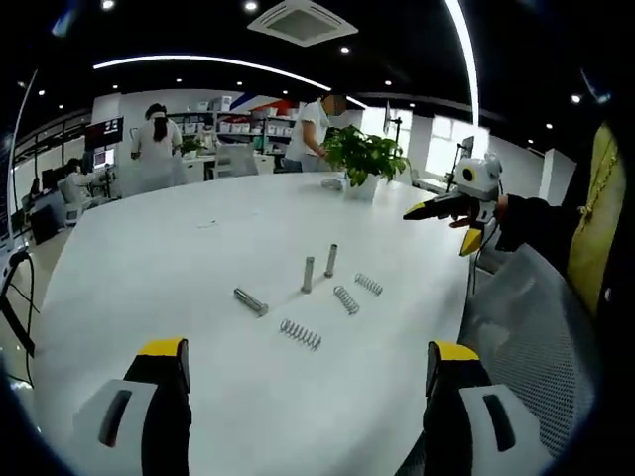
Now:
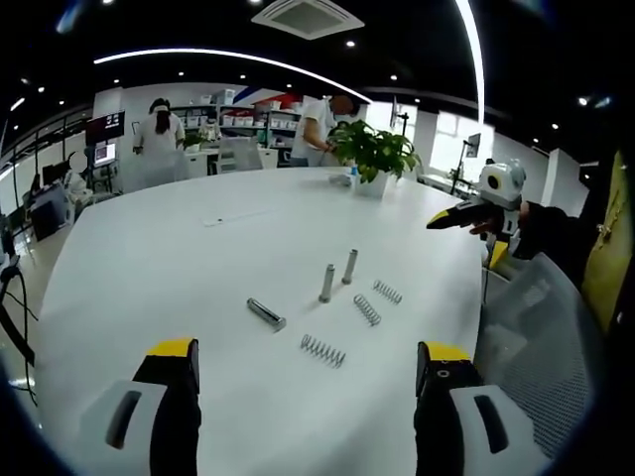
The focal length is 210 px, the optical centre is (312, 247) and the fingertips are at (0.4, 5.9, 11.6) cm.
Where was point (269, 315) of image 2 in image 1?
[253, 302]
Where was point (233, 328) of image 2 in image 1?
[220, 315]
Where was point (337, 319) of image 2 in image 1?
[317, 308]
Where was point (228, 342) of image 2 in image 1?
[214, 326]
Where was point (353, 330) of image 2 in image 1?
[332, 318]
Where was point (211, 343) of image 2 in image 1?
[199, 328]
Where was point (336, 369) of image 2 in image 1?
[312, 351]
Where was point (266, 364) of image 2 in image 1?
[247, 345]
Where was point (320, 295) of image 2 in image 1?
[302, 286]
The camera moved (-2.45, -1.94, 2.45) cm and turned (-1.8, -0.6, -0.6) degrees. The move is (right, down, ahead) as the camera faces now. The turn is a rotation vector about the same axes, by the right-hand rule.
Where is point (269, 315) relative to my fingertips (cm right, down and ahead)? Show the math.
In image 1: (253, 302)
Lens distortion: small
With the camera's turn undone = (253, 302) rotated by (1.8, 0.6, 0.6) degrees = (255, 294)
Disparity in y = 294 - 315 = -21 px
Pixels from centre = 294 - 247 = 47 px
Depth = (focal length × move down - pixels from centre × move ahead) / disparity = (210 × (-1.94) - 47 × 2.45) / (-21) = (-407.4 - 115.15) / (-21) = -522.55 / (-21) = 24.9 cm
Right of the camera ≈ -5.5 cm
Down from the camera ≈ 8.5 cm
From the fingertips = (right, down, depth) - fingertips = (-5.5, 8.5, 24.9) - (0.4, 5.9, 11.6) = (-5.9, 2.6, 13.3) cm
Would closing now pinch that exact spot? no
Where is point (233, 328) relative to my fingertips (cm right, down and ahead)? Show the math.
In image 1: (220, 315)
Lens distortion: too large to triangulate
Estimated depth ≈ 23.1 cm
Right of the camera ≈ -9.7 cm
Down from the camera ≈ 10.0 cm
From the fingertips = (right, down, depth) - fingertips = (-9.7, 10.0, 23.1) - (0.4, 5.9, 11.6) = (-10.1, 4.1, 11.5) cm
Would closing now pinch that exact spot? no
